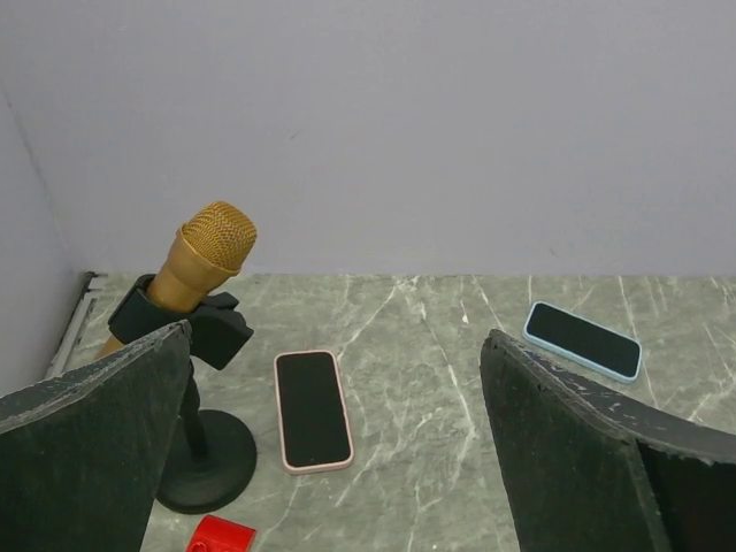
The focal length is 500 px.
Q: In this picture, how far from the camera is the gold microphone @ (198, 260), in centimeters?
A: 31.9 centimeters
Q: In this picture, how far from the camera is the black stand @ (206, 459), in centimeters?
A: 49.8 centimeters
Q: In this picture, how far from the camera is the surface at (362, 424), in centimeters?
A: 56.3 centimeters
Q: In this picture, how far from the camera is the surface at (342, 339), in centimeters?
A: 64.8 centimeters
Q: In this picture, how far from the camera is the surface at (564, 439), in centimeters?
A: 9.0 centimeters
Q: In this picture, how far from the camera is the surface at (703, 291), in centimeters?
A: 78.7 centimeters
